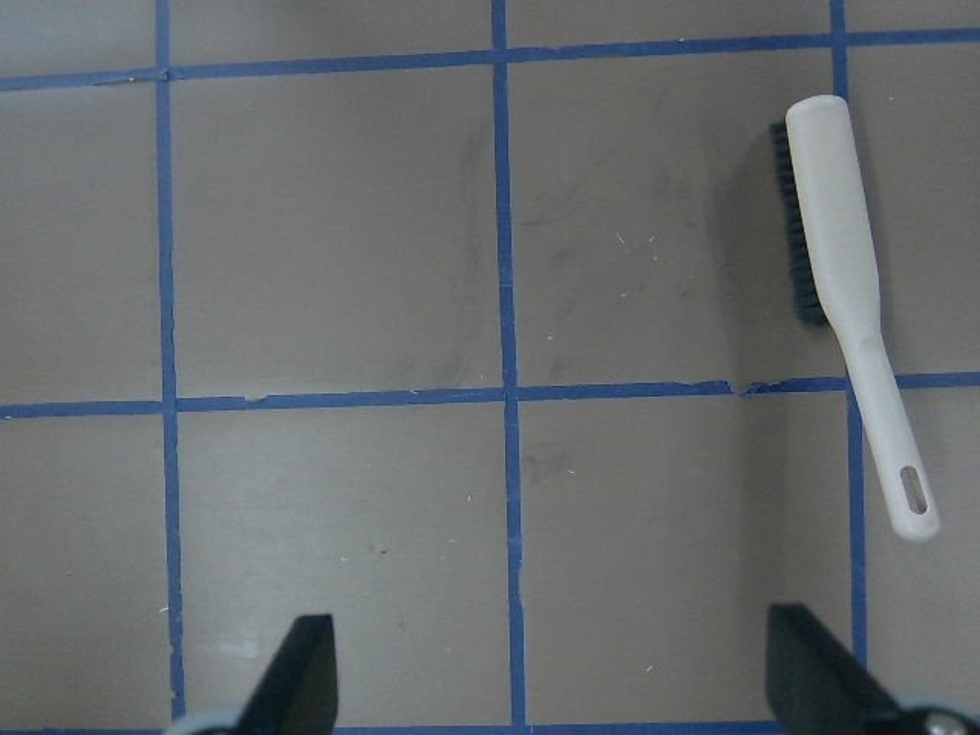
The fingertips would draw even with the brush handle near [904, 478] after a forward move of 24.9 centimeters.
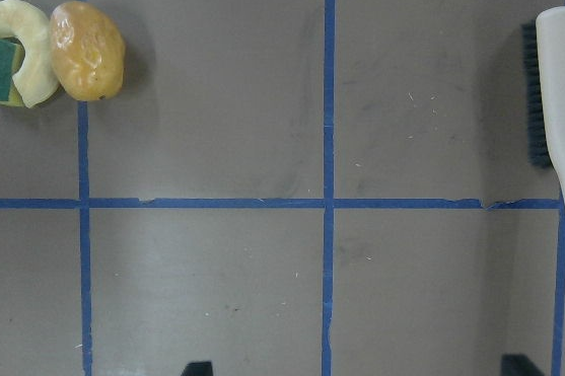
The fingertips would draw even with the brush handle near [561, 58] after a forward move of 27.0 centimeters.
